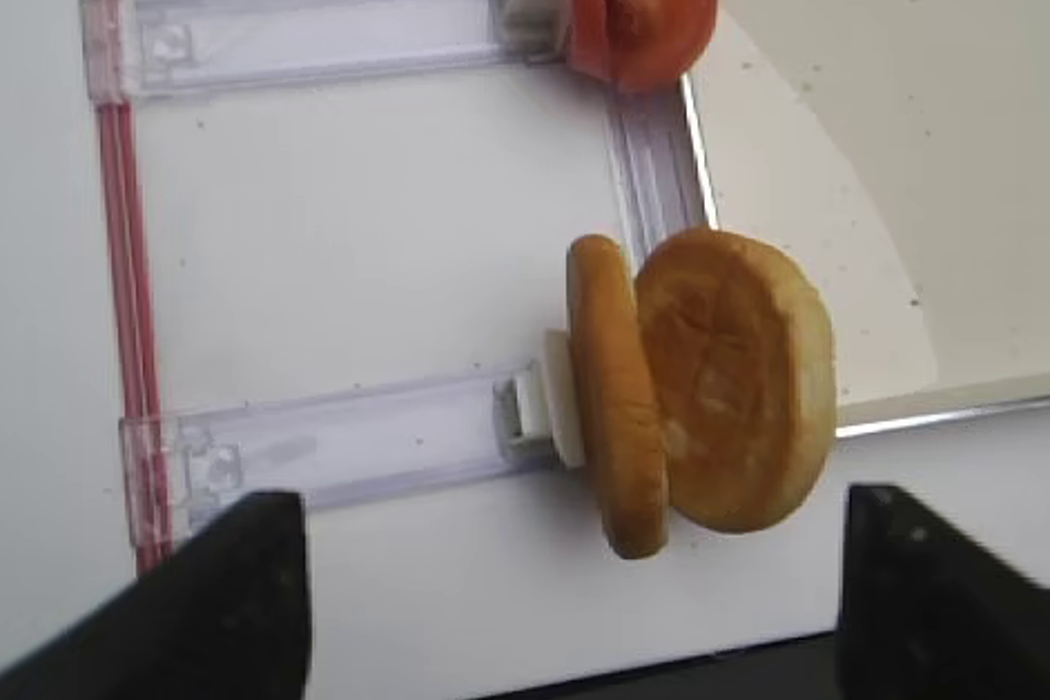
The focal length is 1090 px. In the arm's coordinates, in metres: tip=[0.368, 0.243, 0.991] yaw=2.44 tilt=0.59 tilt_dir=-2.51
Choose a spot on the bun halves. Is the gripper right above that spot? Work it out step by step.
Bun halves: pixel (712, 386)
Going straight down, the gripper lands at: (449, 545)
Gap right in the image ≈ 0.070 m
Gap up in the image ≈ 0.045 m
Image right, in the arm's axes = (cos(yaw), sin(yaw)) = (cos(2.44), sin(2.44)) = (-0.764, 0.645)
Image up, in the arm's axes = (-sin(yaw), cos(yaw)) = (-0.645, -0.764)
Move = gap right × image right + gap up × image up = 0.070 × (-0.764, 0.645) + 0.045 × (-0.645, -0.764) = (-0.083, 0.011) m
Goal = tip + move = (0.368, 0.243) + (-0.083, 0.011) = (0.285, 0.254) m
Length of the move = √((-0.083)² + 0.011²) = 0.084 m
Lined up (within 0.02 m)? 0.084 ≥ 0.02, so no
